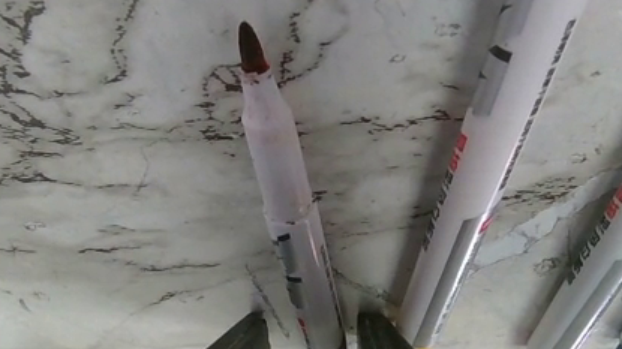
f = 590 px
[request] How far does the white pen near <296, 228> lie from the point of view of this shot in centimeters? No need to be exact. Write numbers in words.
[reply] eleven centimetres
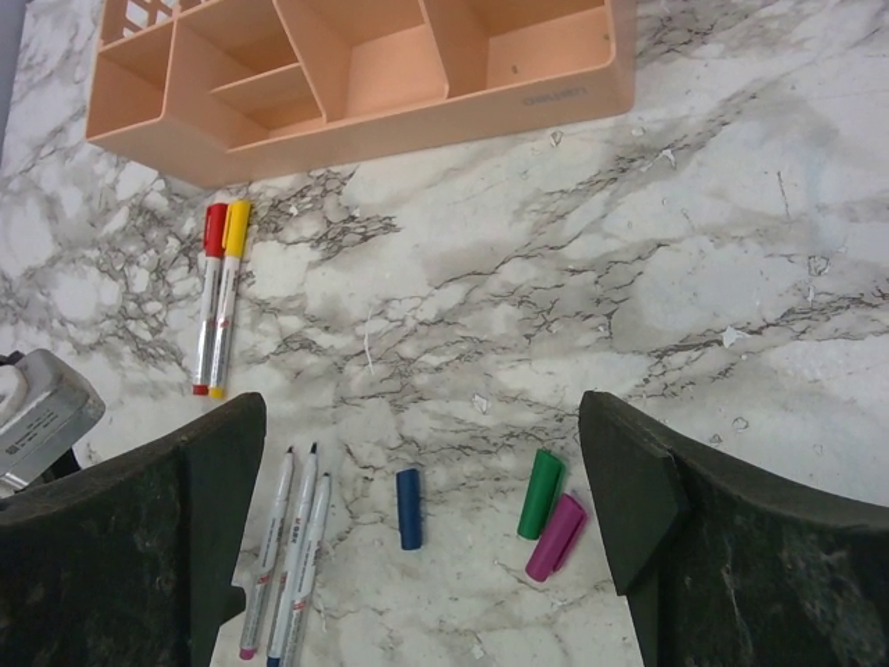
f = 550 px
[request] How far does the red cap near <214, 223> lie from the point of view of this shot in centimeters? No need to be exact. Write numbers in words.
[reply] forty centimetres
